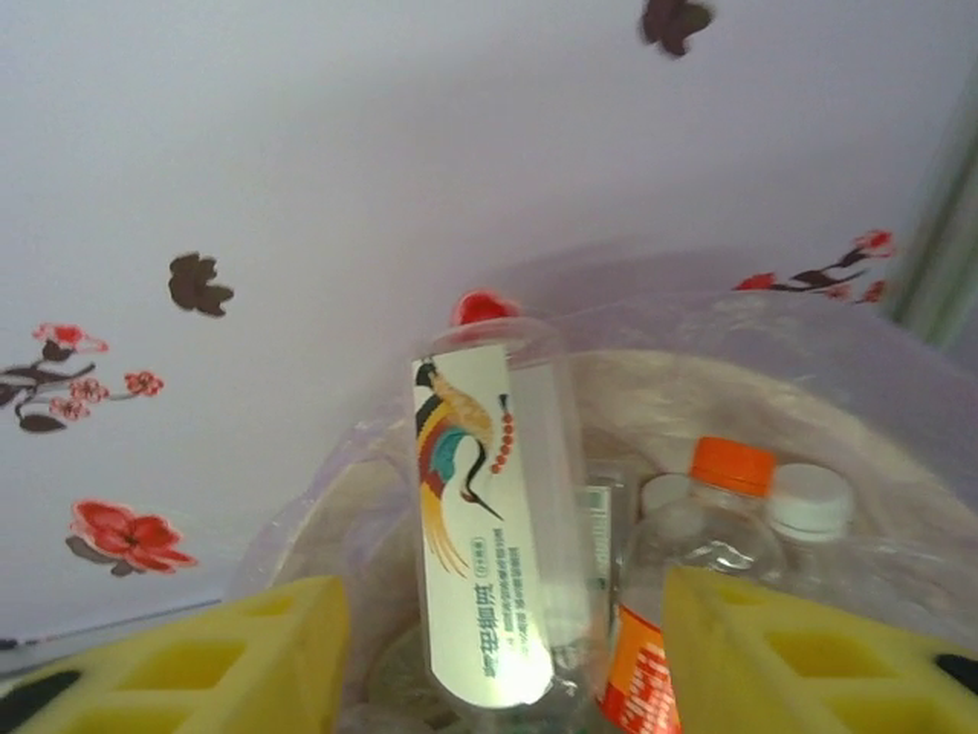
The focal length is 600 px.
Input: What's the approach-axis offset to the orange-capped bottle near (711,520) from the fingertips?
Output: 4.6in
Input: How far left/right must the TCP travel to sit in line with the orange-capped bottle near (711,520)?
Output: Right 3.3in
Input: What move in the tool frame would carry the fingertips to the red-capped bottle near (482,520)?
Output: Left 0.2in, down 2.3in, forward 3.6in
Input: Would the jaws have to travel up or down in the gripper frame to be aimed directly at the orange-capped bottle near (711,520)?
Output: Down
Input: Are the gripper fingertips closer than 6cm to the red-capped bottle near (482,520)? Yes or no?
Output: No
